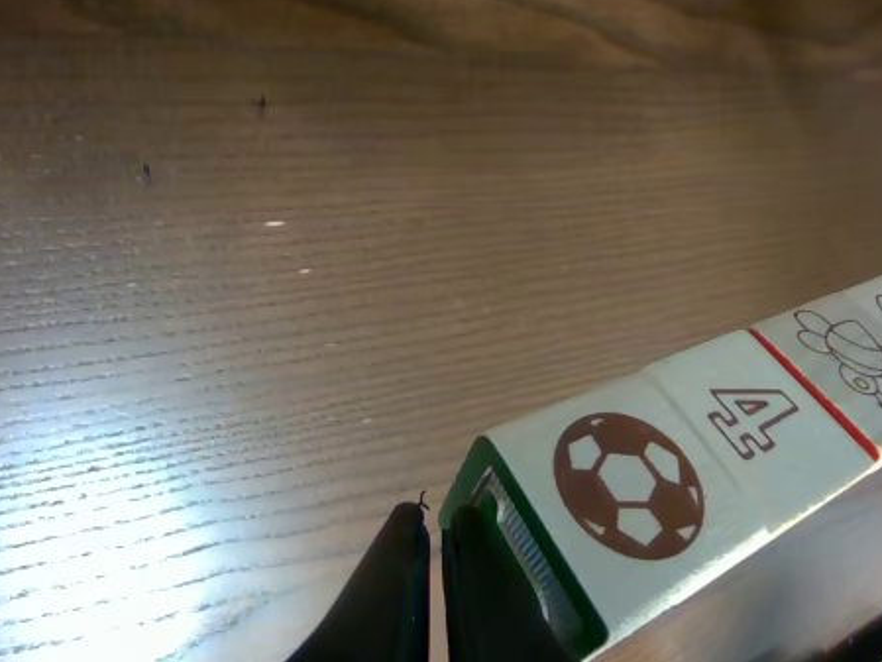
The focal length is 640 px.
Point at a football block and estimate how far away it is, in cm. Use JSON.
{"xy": [659, 474], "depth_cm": 8.6}
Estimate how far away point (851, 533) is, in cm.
43.0
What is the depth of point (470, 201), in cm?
22.9
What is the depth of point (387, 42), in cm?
20.2
